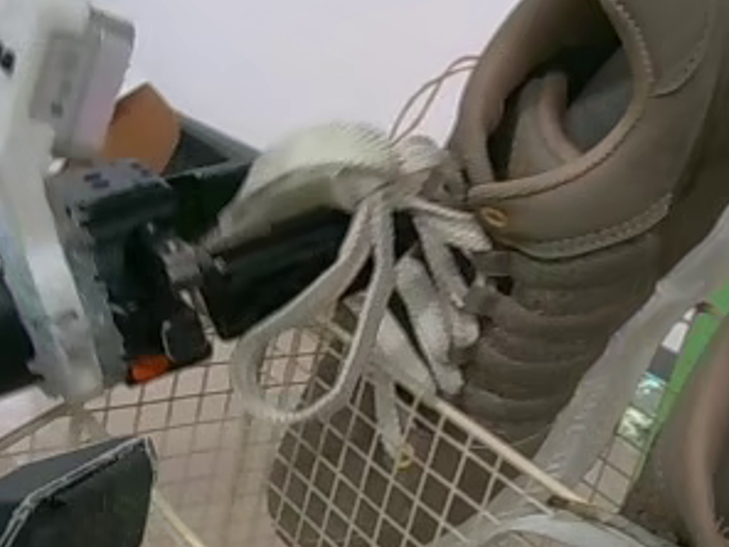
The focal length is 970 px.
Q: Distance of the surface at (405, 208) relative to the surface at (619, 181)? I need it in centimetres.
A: 6.2
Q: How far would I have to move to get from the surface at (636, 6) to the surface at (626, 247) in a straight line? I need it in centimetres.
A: 5.7
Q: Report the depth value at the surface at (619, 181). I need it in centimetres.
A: 23.0
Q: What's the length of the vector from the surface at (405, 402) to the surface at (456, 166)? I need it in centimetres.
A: 6.8
